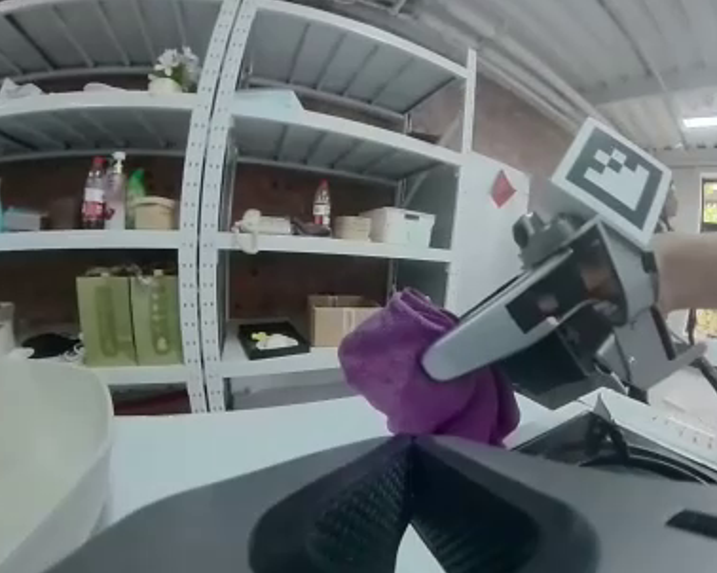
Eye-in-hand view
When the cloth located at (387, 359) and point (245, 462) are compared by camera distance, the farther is point (245, 462).
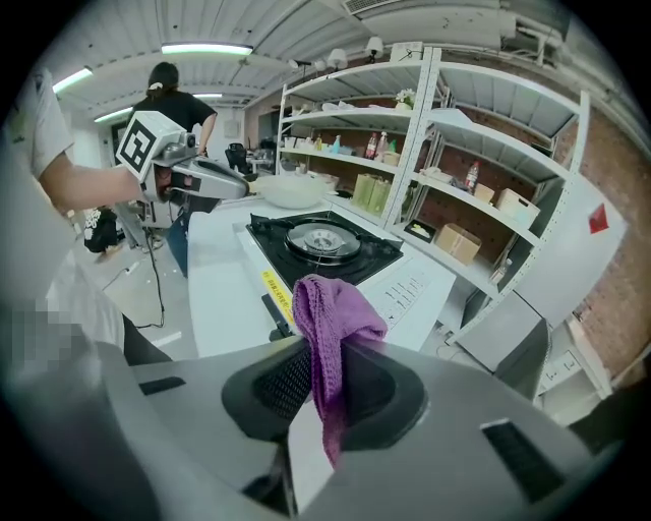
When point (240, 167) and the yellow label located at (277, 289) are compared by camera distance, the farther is point (240, 167).
